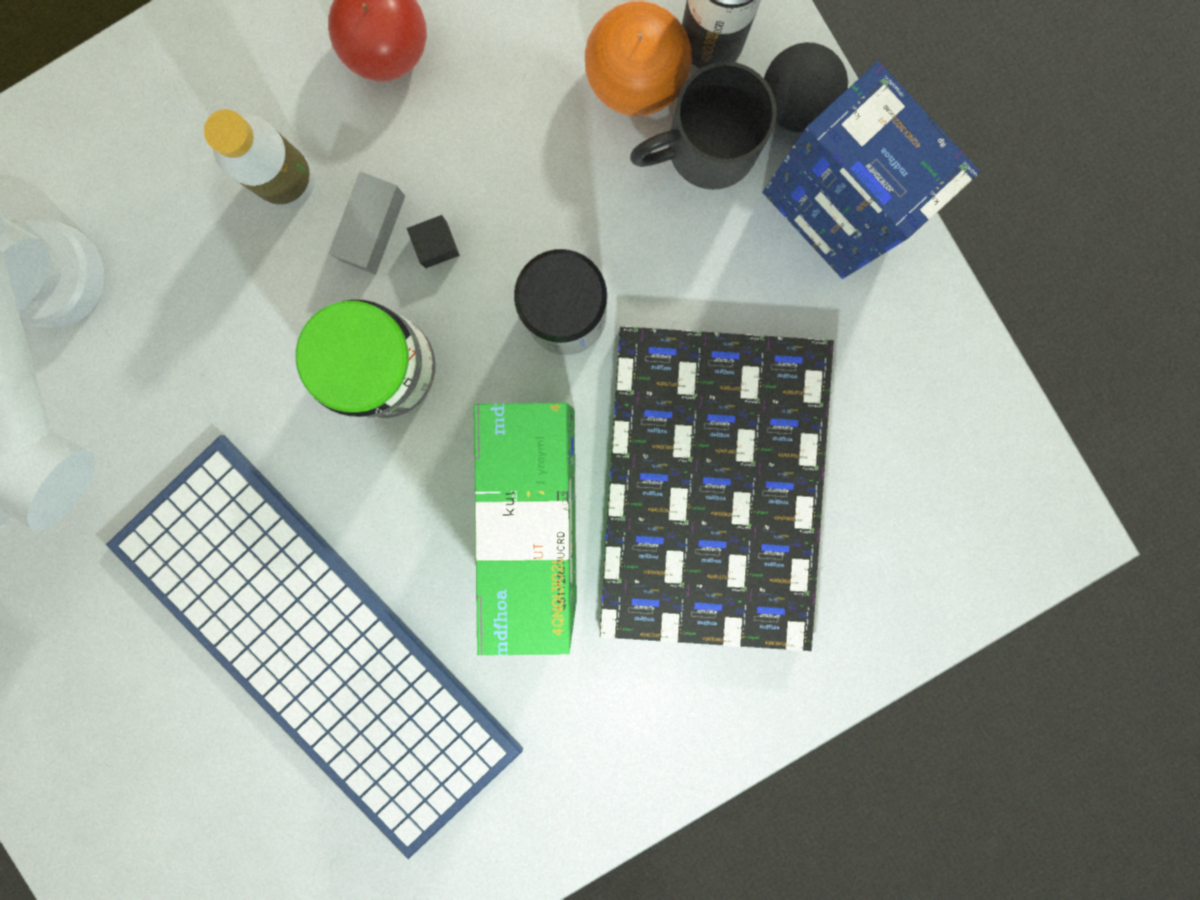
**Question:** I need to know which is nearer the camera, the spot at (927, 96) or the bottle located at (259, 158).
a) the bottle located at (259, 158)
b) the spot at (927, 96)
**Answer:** a

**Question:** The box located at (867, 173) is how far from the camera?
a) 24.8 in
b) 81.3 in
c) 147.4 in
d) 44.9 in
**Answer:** a

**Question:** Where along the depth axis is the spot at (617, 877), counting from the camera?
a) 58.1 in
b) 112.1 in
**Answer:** a

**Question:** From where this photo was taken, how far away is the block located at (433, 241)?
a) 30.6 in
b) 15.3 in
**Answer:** a

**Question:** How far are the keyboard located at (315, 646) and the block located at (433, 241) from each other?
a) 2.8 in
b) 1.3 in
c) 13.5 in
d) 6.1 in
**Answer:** c

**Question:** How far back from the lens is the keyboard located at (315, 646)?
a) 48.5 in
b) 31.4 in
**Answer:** b

